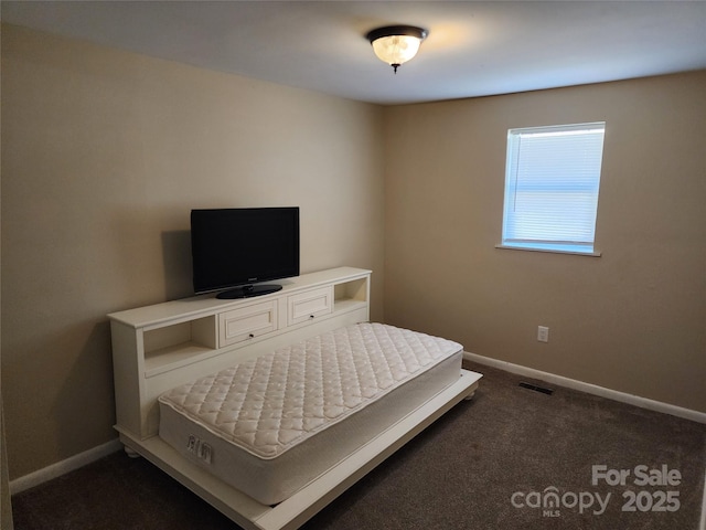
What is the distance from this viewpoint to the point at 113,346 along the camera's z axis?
8.37 feet

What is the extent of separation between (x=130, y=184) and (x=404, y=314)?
2.80 metres

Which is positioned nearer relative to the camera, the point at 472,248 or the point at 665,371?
the point at 665,371

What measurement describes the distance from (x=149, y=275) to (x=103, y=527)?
52.5 inches

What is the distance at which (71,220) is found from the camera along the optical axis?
2.40m

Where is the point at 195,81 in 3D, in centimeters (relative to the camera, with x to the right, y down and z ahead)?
(-100, -117, 286)

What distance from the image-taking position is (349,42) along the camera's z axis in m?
2.31

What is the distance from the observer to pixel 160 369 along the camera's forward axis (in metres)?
2.49

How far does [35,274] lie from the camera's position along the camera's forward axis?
2299mm

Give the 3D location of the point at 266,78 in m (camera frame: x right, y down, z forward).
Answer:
(-0.61, -1.31, 3.18)

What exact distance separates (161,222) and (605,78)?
10.1 feet

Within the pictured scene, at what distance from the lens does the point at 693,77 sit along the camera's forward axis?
112 inches

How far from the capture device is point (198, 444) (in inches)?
86.1

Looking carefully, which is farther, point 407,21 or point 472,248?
point 472,248

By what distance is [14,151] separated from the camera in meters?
2.19

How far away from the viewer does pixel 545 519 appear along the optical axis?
2160mm

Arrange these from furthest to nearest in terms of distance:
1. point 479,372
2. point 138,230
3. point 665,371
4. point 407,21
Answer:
point 479,372, point 665,371, point 138,230, point 407,21

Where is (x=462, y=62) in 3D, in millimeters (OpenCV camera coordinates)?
(652, -1202, 2670)

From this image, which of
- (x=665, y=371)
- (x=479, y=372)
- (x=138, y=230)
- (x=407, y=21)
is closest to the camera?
(x=407, y=21)

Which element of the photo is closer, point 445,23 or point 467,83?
point 445,23

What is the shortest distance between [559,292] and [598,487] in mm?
1545

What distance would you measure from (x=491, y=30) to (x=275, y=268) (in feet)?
6.54

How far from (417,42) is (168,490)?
8.44ft
